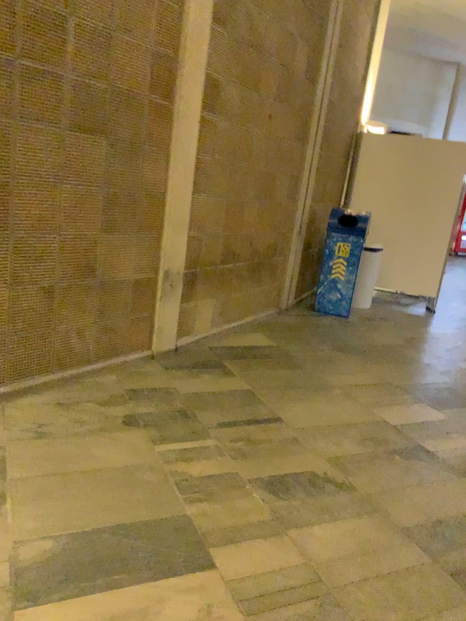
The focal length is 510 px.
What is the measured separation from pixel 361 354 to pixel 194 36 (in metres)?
2.54

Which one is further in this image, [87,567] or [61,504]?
[61,504]

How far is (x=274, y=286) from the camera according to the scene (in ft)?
15.8

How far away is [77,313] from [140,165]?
91 centimetres

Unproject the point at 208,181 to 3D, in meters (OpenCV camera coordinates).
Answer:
(-0.16, -0.83, 3.49)

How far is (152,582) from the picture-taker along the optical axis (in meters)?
1.55

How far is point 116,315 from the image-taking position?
3.07m

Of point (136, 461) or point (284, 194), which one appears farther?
point (284, 194)

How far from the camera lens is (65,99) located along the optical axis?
2.44 m

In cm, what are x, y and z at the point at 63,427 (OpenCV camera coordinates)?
(-78, 57, 236)

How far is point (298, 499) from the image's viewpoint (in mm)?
2053

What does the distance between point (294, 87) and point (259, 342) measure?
2117 mm

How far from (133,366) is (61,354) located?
51 centimetres

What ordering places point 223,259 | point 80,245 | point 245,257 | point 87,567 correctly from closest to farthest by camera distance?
point 87,567 < point 80,245 < point 223,259 < point 245,257

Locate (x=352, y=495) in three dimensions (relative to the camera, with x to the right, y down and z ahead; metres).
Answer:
(0.50, 0.79, 2.14)

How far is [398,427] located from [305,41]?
3.20 metres

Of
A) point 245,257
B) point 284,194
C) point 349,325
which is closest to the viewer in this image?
point 245,257

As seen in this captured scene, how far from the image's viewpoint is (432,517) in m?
2.06

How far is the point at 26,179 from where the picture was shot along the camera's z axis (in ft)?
7.84

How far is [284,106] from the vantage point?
13.7 ft

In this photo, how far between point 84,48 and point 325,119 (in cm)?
306

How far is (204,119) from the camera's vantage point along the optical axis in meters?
3.27

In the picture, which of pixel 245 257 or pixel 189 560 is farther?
pixel 245 257
